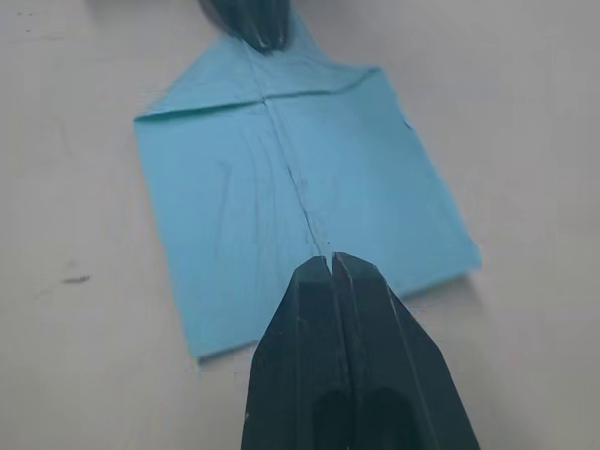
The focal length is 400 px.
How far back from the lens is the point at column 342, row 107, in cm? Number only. 13.3
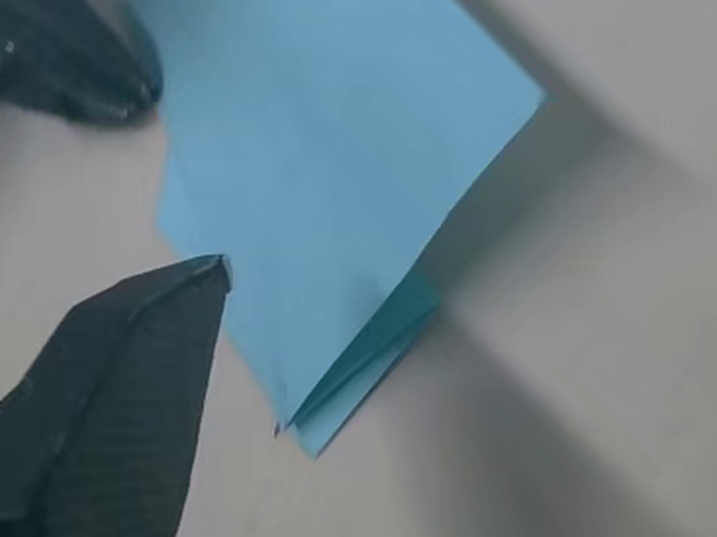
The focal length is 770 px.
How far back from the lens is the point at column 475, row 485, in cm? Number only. 11.7
